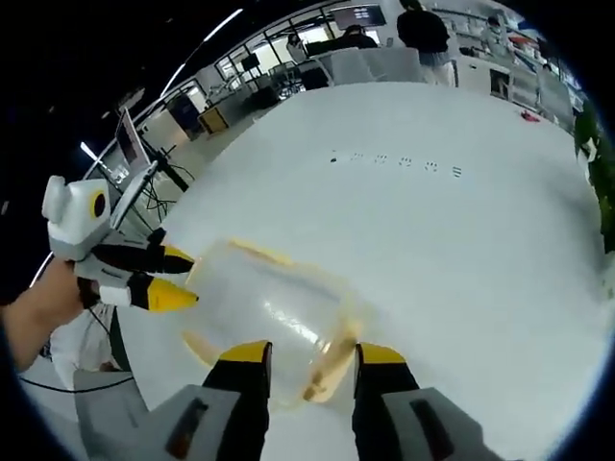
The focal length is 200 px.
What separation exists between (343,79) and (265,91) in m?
3.949

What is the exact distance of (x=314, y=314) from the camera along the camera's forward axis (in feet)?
0.673

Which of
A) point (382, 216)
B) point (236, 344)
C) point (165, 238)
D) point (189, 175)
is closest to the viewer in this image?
point (236, 344)

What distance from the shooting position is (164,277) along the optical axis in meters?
0.350

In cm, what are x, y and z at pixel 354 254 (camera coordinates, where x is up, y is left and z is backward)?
(-1.0, -5.3, -22.7)

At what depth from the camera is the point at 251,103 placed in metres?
3.728

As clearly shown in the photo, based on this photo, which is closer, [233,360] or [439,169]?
[233,360]

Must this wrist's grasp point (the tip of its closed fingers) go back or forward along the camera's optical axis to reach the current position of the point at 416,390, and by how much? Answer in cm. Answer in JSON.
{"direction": "back", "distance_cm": 7.5}

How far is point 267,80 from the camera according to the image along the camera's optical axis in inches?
138.42

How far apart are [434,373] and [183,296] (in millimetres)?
237

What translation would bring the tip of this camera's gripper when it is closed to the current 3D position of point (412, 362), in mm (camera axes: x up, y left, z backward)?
(-51, -84, -16)

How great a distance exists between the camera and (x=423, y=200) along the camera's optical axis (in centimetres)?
23.0

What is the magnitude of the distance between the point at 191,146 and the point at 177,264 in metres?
5.203

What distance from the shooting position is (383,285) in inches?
7.67

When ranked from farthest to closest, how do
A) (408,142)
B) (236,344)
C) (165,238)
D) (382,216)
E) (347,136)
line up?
(165,238) → (347,136) → (408,142) → (382,216) → (236,344)

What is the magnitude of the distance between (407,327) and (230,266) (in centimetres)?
24.9

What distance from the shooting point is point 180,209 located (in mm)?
498

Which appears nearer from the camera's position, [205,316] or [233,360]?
[233,360]

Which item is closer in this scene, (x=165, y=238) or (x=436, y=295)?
(x=436, y=295)

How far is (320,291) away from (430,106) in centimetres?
54.0

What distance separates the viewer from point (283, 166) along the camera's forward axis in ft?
1.279

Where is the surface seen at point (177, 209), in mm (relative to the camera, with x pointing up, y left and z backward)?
(107, 390, -510)

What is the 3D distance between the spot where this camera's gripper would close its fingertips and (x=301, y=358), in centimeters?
8.2

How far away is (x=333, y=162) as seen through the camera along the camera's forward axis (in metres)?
0.338

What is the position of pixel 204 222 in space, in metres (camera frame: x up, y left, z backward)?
(0.050, 0.222, -0.394)

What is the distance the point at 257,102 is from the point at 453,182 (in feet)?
16.165

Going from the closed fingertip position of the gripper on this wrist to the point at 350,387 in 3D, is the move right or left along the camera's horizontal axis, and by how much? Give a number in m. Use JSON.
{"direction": "right", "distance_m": 0.028}
